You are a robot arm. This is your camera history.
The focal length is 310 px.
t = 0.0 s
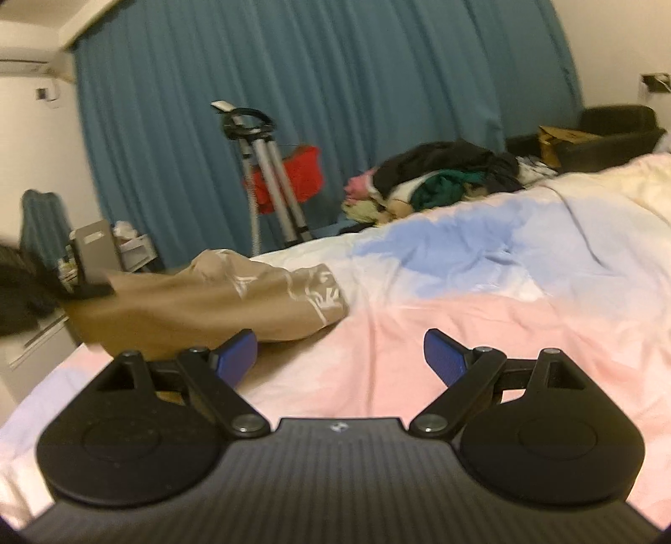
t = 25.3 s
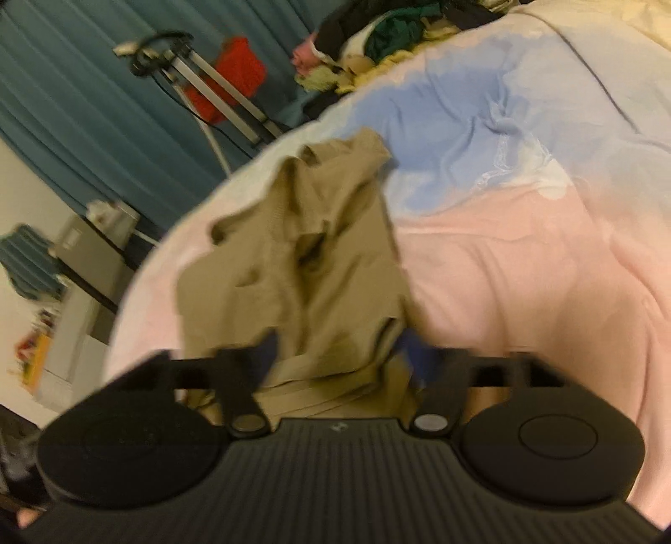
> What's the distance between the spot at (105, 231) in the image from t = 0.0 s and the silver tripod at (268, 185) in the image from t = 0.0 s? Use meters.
0.94 m
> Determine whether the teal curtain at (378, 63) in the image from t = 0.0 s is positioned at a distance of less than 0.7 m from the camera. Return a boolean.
false
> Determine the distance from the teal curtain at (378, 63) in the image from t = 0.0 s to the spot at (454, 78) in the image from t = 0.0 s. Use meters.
0.39 m
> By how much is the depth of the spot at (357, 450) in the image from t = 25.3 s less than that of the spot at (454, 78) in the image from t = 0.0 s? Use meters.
1.21 m
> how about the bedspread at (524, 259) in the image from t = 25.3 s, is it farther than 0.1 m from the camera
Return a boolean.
true
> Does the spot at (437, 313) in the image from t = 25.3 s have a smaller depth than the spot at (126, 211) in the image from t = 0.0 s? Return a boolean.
true
